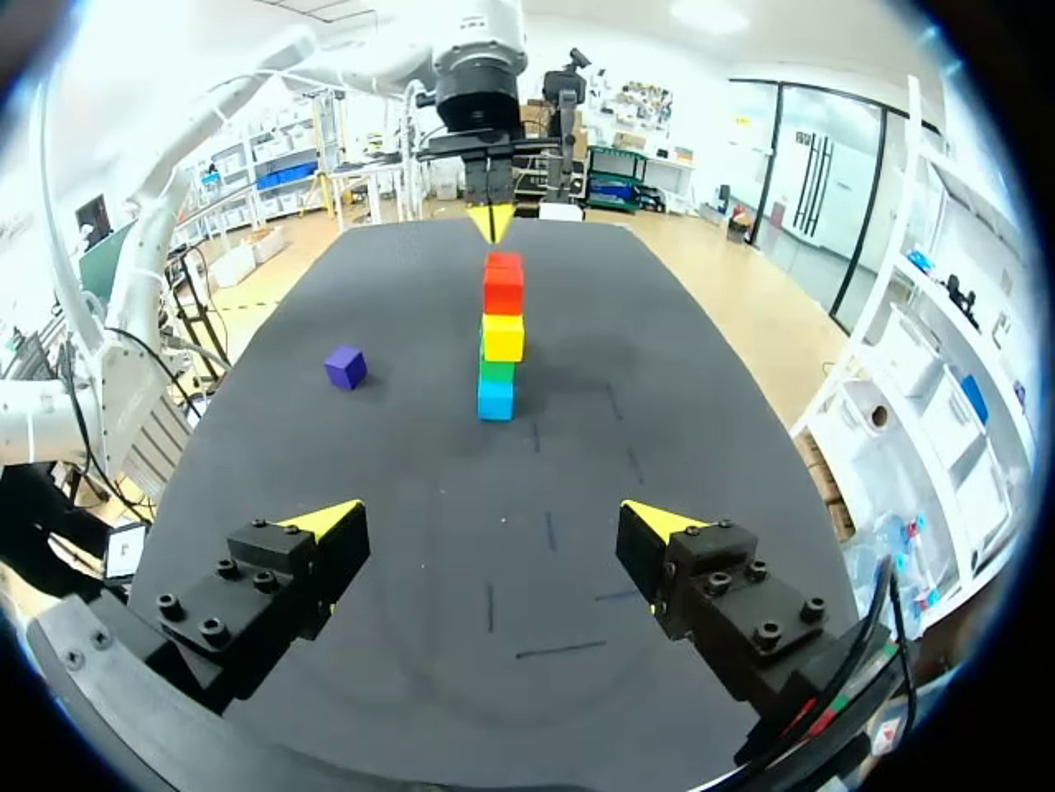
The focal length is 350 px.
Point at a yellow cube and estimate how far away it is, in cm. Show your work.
Position in the image: (503, 330)
Edges: (503, 315), (503, 362)
Span in pixels = 362 − 315 = 47 px
Physical span ≈ 3.6 cm
Distance = focal length × physical span / span in pixels = 350 × 3.6 / 47 = 26.8 cm
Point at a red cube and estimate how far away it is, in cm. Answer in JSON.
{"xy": [503, 281], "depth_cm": 26.0}
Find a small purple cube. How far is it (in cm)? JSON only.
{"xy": [346, 363], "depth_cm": 32.0}
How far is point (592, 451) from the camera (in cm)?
29.2
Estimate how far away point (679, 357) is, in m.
0.39
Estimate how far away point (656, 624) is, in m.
0.18
